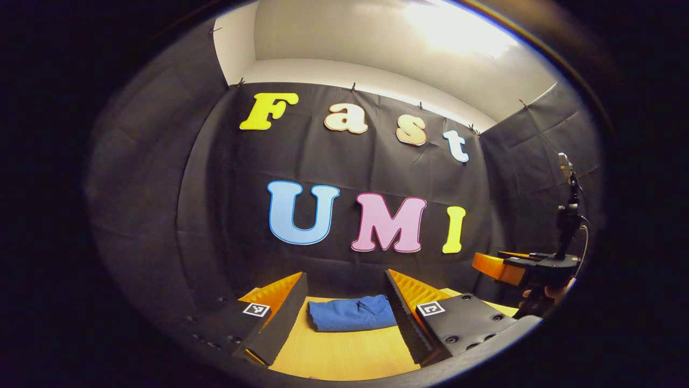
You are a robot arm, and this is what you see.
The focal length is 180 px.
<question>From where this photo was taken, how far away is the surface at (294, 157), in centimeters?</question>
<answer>Approx. 72.4cm.</answer>
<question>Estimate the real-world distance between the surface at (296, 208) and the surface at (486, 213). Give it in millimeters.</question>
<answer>Approx. 1129mm.</answer>
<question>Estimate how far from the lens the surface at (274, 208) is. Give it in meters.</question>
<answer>Approx. 0.681m.</answer>
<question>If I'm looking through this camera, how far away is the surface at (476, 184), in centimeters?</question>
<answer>Approx. 85.6cm.</answer>
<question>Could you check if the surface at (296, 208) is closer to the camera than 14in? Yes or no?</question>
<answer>No.</answer>
